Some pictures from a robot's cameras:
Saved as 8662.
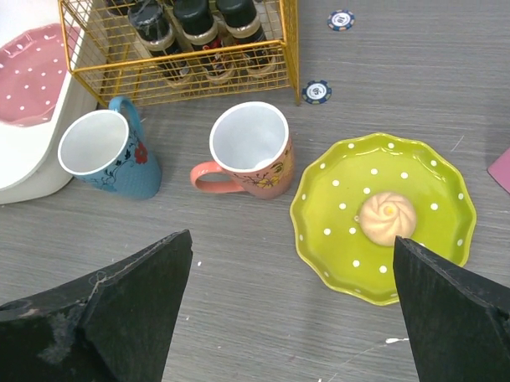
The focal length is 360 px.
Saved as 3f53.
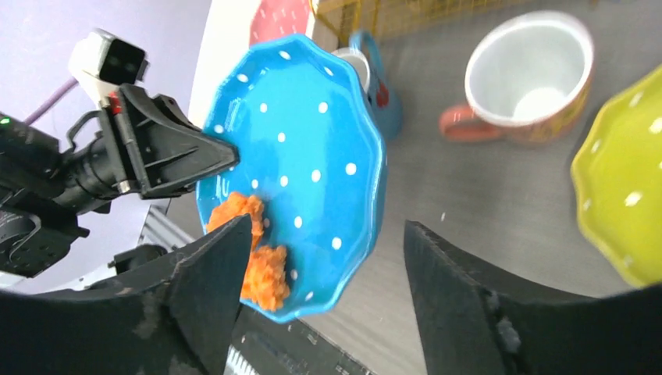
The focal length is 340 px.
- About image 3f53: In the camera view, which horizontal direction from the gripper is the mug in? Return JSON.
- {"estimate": "right"}
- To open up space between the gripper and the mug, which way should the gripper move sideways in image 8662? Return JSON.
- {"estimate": "right"}
